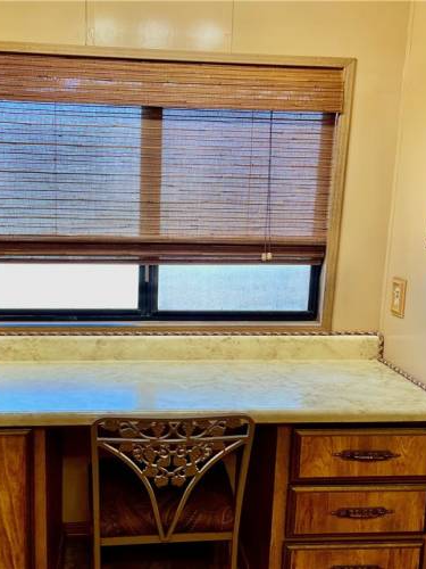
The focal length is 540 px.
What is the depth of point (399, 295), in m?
1.983
